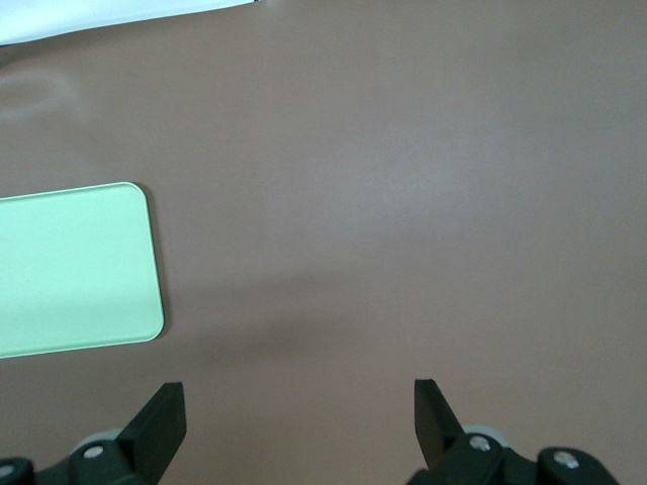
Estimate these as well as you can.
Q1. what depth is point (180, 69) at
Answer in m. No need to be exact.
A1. 0.63 m

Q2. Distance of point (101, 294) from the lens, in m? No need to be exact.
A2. 0.65 m

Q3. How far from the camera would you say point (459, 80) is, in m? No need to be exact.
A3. 0.61 m

